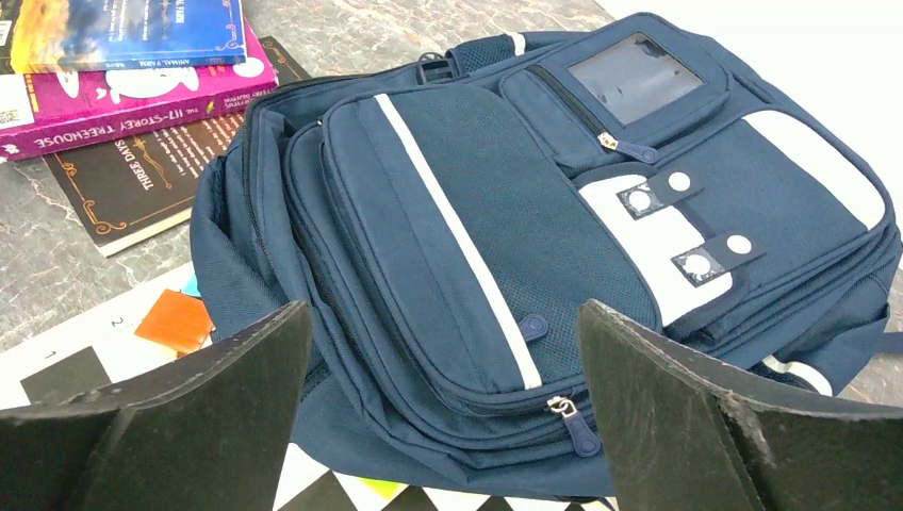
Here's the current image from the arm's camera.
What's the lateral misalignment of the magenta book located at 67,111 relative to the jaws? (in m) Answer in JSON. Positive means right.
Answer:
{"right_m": -0.27}
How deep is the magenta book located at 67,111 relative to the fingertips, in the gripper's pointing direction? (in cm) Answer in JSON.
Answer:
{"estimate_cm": 20}
